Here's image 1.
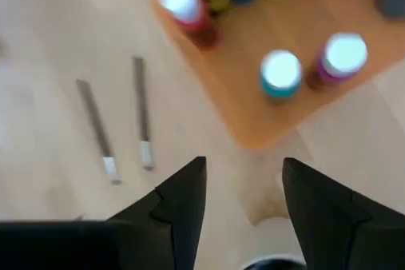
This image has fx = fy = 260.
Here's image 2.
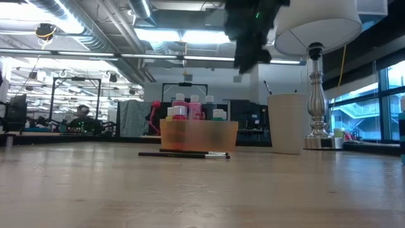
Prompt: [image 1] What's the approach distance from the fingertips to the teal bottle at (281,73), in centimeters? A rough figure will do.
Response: 9 cm

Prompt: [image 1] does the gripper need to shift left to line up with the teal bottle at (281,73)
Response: nope

